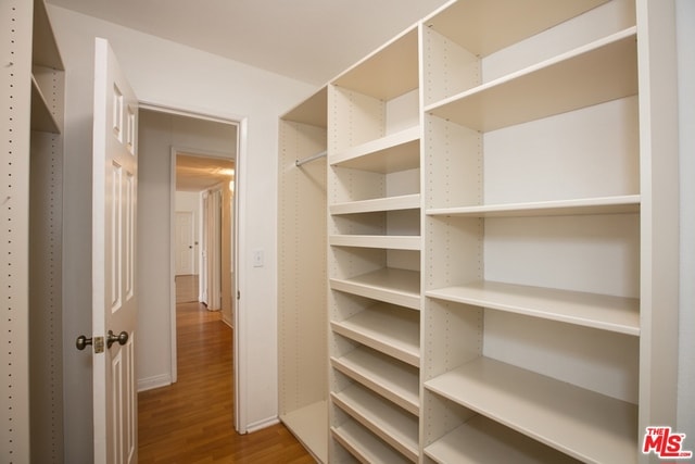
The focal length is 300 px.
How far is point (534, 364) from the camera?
3.97 ft

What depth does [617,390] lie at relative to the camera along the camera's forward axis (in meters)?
1.01

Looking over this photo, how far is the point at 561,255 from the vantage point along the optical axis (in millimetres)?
1138

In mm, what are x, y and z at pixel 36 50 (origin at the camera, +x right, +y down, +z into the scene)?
(-1282, -747, 1255)

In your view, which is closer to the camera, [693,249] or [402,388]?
[693,249]

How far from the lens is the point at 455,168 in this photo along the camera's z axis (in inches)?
49.8

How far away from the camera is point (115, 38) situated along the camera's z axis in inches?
66.6

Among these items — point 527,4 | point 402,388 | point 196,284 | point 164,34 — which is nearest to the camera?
point 527,4

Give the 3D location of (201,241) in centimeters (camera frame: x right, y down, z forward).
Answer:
(-310, 21, 646)

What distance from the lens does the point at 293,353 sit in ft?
7.47

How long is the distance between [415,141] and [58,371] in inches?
78.8

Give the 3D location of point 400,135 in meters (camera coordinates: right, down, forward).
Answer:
(0.22, -0.41, 1.28)

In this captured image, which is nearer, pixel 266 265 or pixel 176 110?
pixel 176 110

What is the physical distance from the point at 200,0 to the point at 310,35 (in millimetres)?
577

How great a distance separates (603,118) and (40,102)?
2.06 meters

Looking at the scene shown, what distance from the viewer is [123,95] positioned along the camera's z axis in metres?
1.37

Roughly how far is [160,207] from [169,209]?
8 cm

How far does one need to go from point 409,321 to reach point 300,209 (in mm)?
1172

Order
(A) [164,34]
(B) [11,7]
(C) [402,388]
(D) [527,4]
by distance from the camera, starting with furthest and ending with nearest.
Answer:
(A) [164,34]
(C) [402,388]
(D) [527,4]
(B) [11,7]

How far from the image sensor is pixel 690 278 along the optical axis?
88cm

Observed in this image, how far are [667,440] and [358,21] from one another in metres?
2.01

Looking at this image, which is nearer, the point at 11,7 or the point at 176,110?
the point at 11,7

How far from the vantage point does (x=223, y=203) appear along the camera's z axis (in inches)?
197
